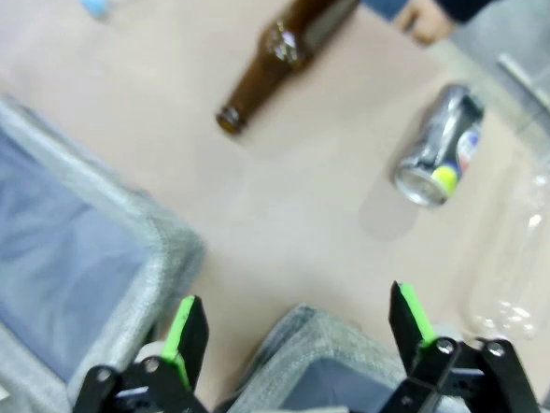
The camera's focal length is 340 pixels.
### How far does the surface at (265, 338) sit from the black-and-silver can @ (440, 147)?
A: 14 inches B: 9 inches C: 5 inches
B

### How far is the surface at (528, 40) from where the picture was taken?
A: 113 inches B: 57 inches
B

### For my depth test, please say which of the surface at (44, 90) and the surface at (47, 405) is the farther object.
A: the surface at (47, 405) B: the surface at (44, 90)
B

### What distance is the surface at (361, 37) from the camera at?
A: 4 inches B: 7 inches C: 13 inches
C

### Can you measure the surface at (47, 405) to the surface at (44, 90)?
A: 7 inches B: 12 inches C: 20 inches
B

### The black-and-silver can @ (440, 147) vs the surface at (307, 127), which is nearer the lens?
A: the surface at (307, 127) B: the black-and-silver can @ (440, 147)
B

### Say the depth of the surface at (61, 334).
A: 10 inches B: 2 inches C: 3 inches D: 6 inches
A

